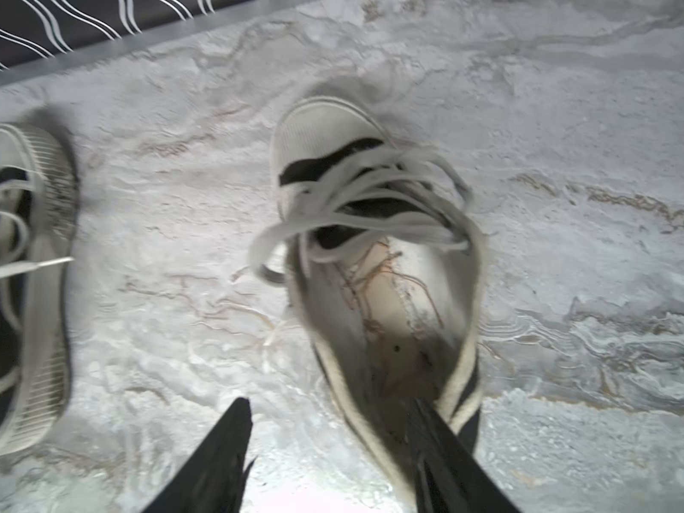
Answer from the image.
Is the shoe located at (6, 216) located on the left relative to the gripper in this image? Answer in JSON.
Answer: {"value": true}
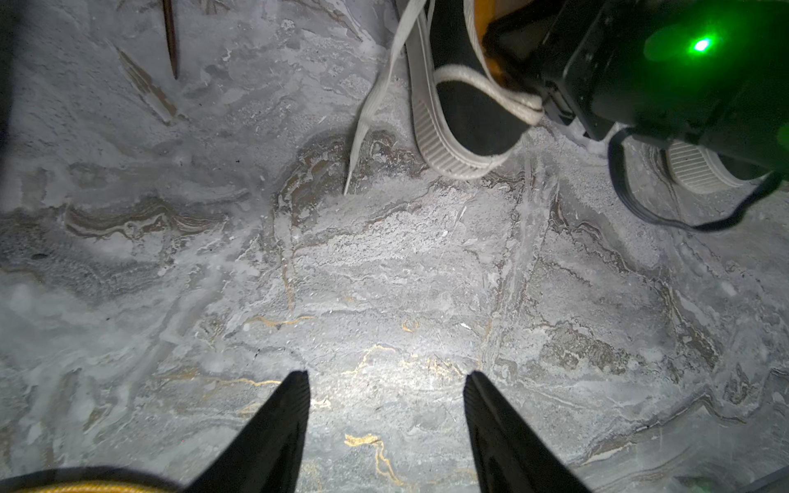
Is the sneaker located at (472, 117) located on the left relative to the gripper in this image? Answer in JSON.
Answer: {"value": false}
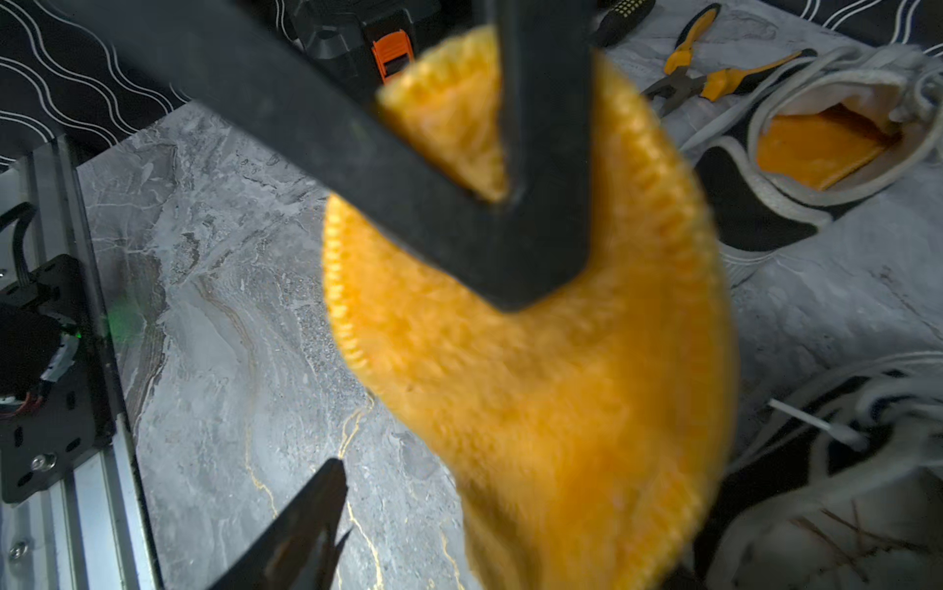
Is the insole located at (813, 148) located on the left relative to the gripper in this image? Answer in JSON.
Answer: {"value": false}
